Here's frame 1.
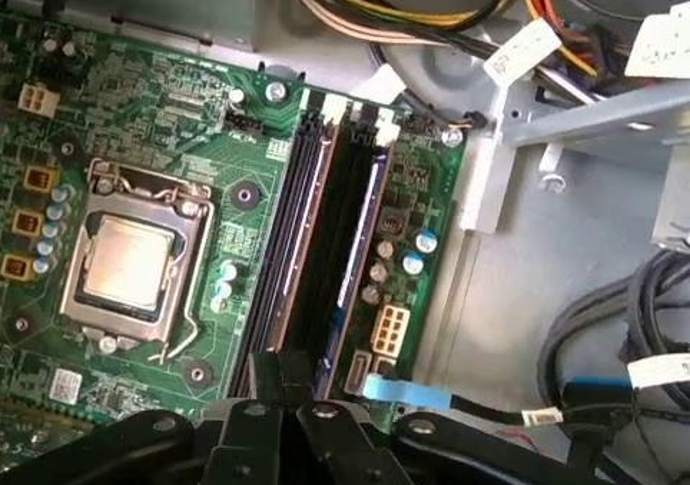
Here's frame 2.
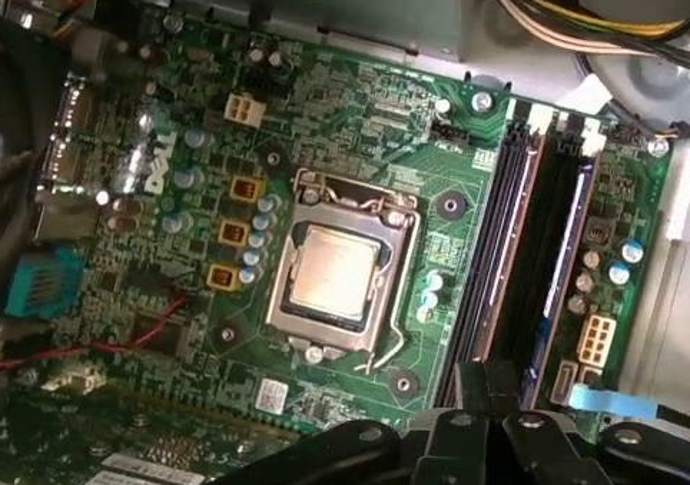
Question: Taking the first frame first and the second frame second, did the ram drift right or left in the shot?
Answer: right

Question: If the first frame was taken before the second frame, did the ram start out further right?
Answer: no

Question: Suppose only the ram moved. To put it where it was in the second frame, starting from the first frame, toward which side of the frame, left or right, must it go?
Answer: right

